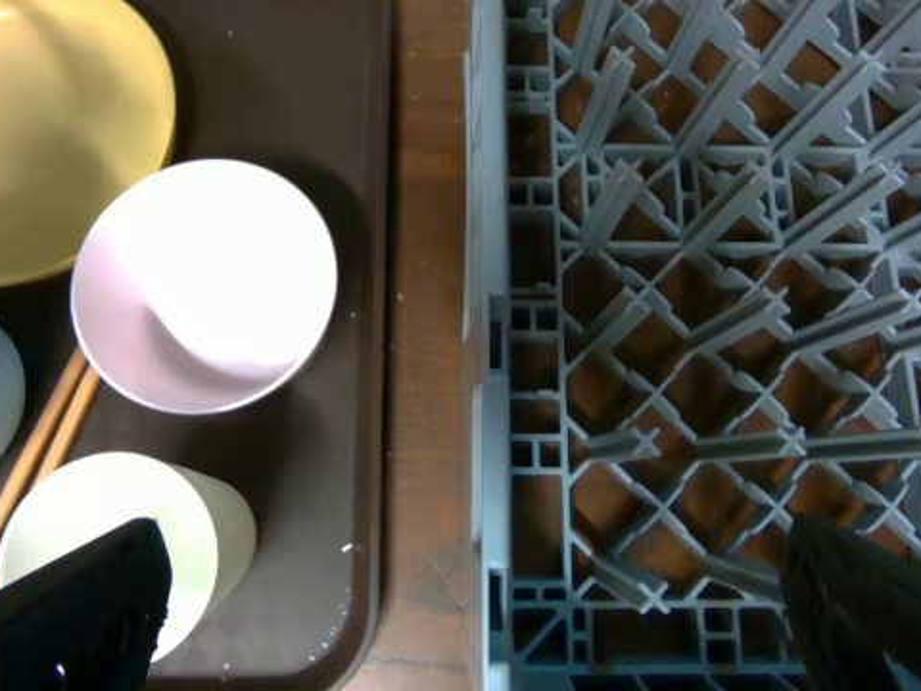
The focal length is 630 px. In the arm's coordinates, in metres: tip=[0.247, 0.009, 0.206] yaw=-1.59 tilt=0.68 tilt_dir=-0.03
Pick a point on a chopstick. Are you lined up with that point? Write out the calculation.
Chopstick: pixel (48, 413)
Spot straight below the gripper: (458, 526)
Gap right in the image: about -0.203 m
Gap up in the image: about 0.052 m
Image right, in the arm's axes = (cos(yaw), sin(yaw)) = (cos(-1.59), sin(-1.59)) = (-0.019, -1.000)
Image up, in the arm's axes = (-sin(yaw), cos(yaw)) = (1.000, -0.019)
Move = gap right * image right + gap up * image up = -0.203 * (-0.019, -1.000) + 0.052 * (1.000, -0.019) = (0.056, 0.202) m
New position = tip + move = (0.247, 0.009) + (0.056, 0.202) = (0.303, 0.211) m
Length of the move = sqrt(0.056^2 + 0.202^2) = 0.210 m
Lined up (within 0.02 m)? 0.210 >= 0.02, so no
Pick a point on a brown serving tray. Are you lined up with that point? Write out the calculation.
Brown serving tray: pixel (283, 60)
Spot straight below the gripper: (458, 526)
Gap right in the image: about -0.102 m
Gap up in the image: about 0.254 m
Image right, in the arm's axes = (cos(yaw), sin(yaw)) = (cos(-1.59), sin(-1.59)) = (-0.019, -1.000)
Image up, in the arm's axes = (-sin(yaw), cos(yaw)) = (1.000, -0.019)
Move = gap right * image right + gap up * image up = -0.102 * (-0.019, -1.000) + 0.254 * (1.000, -0.019) = (0.256, 0.097) m
New position = tip + move = (0.247, 0.009) + (0.256, 0.097) = (0.503, 0.106) m
Length of the move = sqrt(0.256^2 + 0.097^2) = 0.274 m
Lined up (within 0.02 m)? 0.274 >= 0.02, so no
